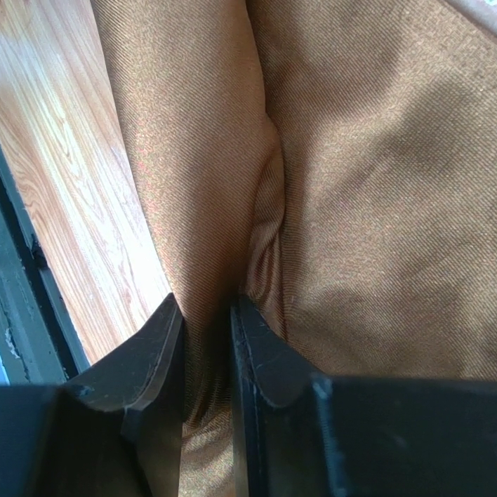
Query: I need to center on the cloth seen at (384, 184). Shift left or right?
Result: Right.
